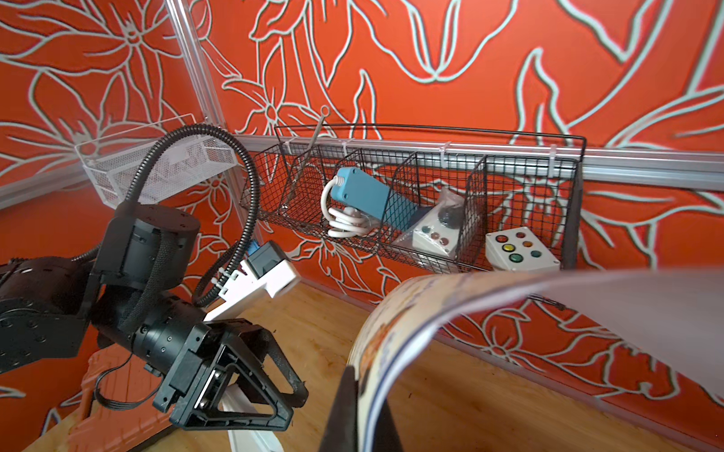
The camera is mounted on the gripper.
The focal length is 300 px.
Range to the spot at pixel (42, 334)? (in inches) 9.7 in
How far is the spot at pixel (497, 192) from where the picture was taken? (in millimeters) 466 mm
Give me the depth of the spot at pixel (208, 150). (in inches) 26.6 in
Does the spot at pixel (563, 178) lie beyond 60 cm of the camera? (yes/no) no
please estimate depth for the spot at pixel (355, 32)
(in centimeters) 47.6 cm
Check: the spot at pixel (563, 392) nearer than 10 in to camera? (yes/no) no
